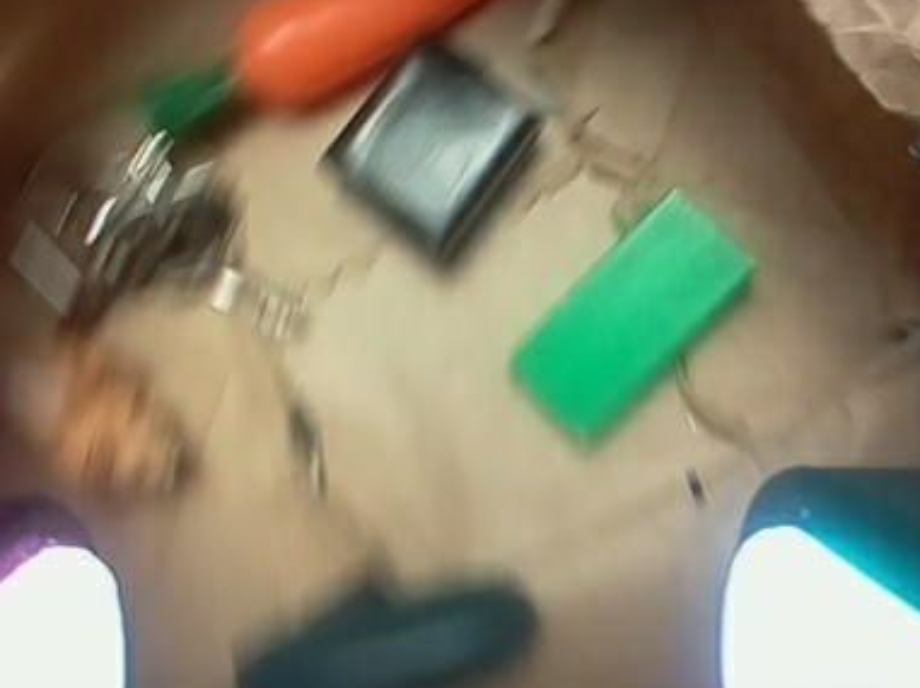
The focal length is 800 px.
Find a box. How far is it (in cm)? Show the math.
Location: (431, 153)
Edges: (382, 218), (489, 75)
Size in pixels = sqrt((489 - 382)**2 + (218 - 75)**2) = 179 px
Physical size ~ 4.9 cm
Depth = focal length * physical size / size in pixels = 800 * 4.9 / 179 = 21.9 cm
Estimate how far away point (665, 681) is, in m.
0.193
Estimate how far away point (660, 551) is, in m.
0.200
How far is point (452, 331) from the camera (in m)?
0.222
